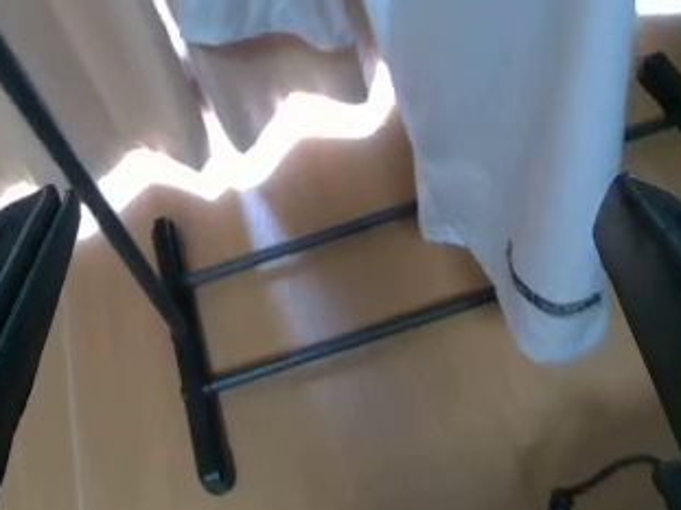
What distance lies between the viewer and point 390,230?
3.167 feet

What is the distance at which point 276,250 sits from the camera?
96.7cm

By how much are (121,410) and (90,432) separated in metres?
0.045

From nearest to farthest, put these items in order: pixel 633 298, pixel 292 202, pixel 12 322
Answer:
pixel 12 322 → pixel 633 298 → pixel 292 202

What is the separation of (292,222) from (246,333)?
7.11 inches

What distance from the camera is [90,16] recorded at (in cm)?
81.1

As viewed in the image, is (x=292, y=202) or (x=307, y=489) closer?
(x=307, y=489)

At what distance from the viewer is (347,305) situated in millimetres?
918

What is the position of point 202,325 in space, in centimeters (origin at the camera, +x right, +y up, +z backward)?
(-18.3, -9.2, -92.9)

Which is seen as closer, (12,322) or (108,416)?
(12,322)

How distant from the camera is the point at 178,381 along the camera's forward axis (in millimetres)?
888

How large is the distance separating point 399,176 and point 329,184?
0.329ft

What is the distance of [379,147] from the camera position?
1.045 meters

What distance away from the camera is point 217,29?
0.842m

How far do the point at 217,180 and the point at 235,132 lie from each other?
8.5cm

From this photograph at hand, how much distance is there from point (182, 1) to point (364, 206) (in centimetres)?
36.7

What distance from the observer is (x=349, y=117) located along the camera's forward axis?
1051 millimetres

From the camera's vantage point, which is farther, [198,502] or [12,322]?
[198,502]

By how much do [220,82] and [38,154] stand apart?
0.270 meters

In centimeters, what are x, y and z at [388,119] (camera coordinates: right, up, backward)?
(7.0, 20.4, -106.5)

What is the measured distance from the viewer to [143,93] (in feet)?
3.038

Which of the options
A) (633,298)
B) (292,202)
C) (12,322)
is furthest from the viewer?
(292,202)

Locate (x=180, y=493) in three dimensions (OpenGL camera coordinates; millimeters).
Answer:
(-184, -273, -806)
